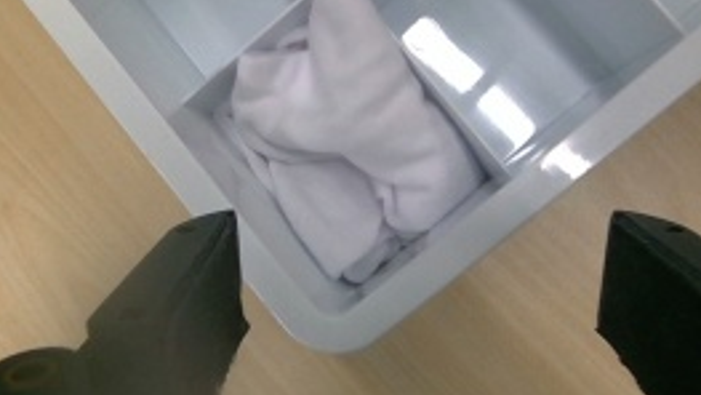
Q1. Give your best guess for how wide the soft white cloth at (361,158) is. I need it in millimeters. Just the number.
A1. 55

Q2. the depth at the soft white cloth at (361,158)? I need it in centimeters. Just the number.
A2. 16.6

